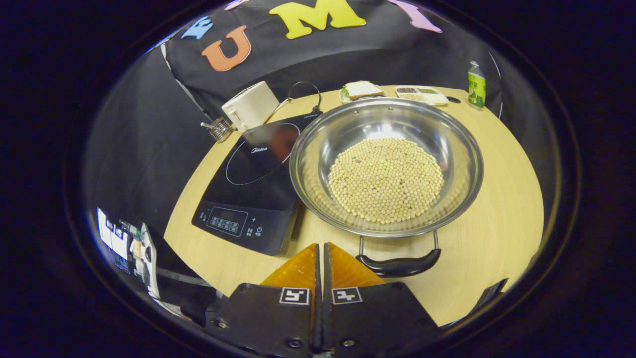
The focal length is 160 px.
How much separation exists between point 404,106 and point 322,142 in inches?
7.33

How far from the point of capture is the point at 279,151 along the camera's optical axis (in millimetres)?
315

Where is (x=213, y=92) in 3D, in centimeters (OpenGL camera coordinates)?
(-60.7, 58.6, -62.0)

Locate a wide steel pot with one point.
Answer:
[387,164]

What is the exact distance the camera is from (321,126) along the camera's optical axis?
286mm

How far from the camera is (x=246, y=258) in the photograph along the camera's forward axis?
0.247m

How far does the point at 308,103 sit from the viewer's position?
57.0 cm

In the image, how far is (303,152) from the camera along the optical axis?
0.877ft

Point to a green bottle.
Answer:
[476, 84]

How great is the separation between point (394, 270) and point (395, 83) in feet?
2.596

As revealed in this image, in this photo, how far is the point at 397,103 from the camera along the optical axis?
0.248 meters

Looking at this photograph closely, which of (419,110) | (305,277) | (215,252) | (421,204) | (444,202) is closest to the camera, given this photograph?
(305,277)

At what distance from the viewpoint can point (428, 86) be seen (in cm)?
36.6

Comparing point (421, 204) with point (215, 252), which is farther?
point (215, 252)

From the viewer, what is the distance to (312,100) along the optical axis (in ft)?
1.911

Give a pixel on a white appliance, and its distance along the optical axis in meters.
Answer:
(250, 105), 0.461 meters

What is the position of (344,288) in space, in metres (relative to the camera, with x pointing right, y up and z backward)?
(0.013, -0.064, -0.067)

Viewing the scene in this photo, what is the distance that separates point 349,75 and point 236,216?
740 mm

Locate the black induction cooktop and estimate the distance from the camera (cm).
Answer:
(248, 189), 27.7 cm

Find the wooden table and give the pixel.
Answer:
[502, 199]

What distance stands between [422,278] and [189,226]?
0.582 m

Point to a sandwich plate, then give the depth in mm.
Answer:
(361,89), 432 mm

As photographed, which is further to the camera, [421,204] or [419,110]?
[419,110]
